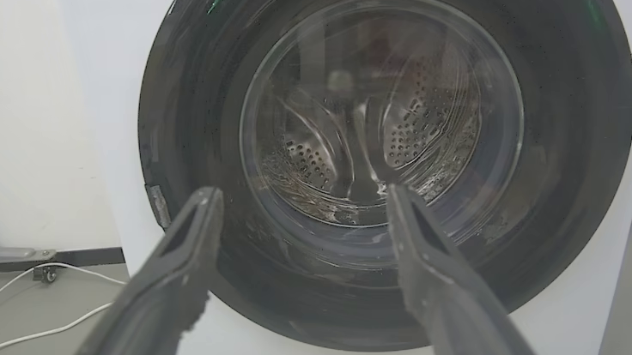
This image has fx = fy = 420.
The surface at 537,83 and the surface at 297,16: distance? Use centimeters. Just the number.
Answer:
24.6
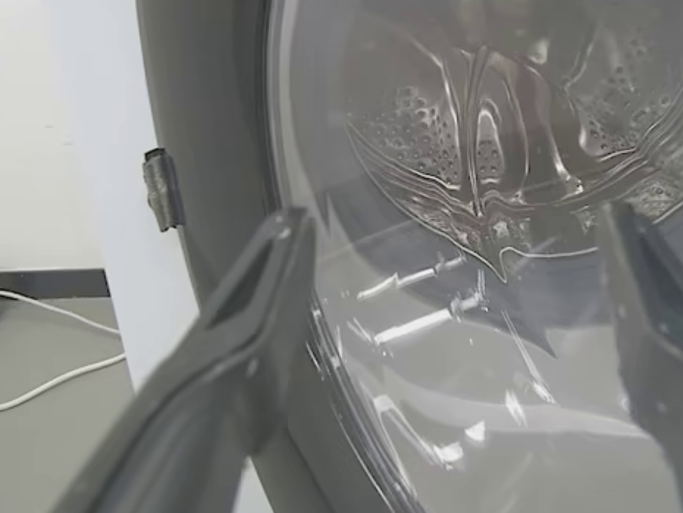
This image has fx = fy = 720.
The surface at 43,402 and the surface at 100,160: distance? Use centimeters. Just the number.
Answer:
67.4
